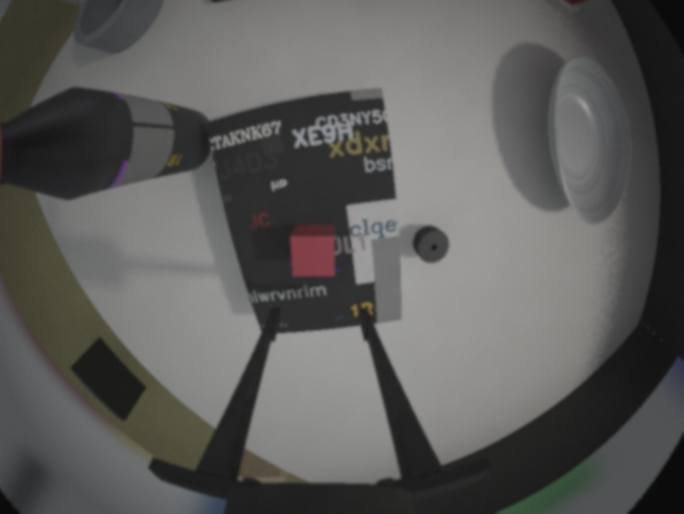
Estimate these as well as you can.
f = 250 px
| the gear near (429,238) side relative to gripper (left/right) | right |
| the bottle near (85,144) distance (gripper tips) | 16.5 centimeters |
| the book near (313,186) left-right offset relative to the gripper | 0.4 centimeters left |
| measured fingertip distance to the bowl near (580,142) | 33.8 centimeters |
